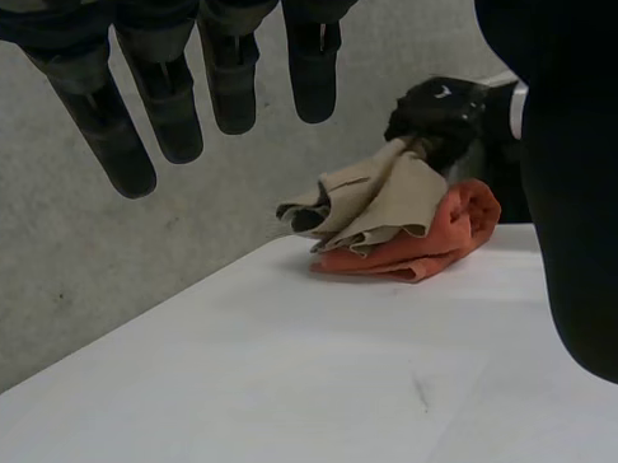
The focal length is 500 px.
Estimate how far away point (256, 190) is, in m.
0.945
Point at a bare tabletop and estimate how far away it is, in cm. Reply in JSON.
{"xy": [238, 439], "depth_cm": 40.4}
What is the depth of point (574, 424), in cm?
33.2
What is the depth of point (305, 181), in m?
1.055
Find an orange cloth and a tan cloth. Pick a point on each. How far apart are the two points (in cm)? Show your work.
Orange cloth: at (429, 242), depth ~ 58.5 cm
Tan cloth: at (384, 196), depth ~ 59.3 cm
Offset in the image plane ~ 7.5 cm
Depth offset = 59.3 - 58.5 = 0.8 cm
Total distance = sqrt(offset in the image plane**2 + depth offset**2) = sqrt(7.5**2 + 0.8**2) = 7.5 cm
